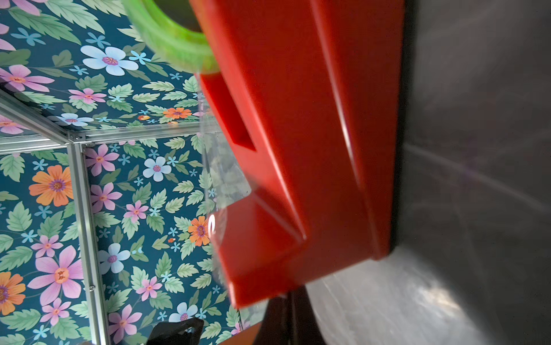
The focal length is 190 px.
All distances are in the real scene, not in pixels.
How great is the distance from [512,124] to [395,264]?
6.3 cm

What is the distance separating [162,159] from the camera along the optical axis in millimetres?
742

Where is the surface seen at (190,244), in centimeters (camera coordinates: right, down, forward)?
(-37.6, 27.9, 73.3)

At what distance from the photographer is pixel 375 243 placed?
75 millimetres

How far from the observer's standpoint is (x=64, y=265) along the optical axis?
583 millimetres

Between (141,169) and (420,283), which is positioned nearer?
(420,283)

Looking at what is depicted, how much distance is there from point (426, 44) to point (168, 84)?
61.1 centimetres

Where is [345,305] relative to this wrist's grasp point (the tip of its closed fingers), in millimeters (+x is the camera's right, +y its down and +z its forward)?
(37, 33, 28)

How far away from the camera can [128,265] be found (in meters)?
0.65

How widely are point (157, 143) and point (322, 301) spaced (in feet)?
2.69

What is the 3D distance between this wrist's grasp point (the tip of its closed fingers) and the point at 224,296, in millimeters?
817

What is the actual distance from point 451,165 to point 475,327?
1.99 inches

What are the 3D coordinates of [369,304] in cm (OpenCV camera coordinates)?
(4.3, 7.0, 10.4)

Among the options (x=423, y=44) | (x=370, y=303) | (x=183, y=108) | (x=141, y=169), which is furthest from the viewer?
(x=141, y=169)

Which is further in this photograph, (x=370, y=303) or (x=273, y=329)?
(x=370, y=303)

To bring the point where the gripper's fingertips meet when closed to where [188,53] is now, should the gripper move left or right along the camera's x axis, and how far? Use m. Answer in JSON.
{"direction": "left", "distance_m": 0.028}

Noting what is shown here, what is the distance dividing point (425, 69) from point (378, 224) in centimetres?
5.1

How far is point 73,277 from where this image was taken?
58.7 centimetres

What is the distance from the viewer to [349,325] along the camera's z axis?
123 millimetres

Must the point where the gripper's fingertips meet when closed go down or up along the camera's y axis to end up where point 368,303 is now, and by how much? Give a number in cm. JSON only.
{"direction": "down", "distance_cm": 1.9}

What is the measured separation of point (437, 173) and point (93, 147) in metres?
0.94

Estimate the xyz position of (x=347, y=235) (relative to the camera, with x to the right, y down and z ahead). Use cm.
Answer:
(2.1, 2.3, 6.9)

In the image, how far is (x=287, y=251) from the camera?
61 millimetres

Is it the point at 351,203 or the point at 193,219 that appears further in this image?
the point at 193,219

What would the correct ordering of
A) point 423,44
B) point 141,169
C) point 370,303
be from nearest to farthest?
point 423,44
point 370,303
point 141,169

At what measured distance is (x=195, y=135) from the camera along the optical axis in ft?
2.65

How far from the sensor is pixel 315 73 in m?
0.05
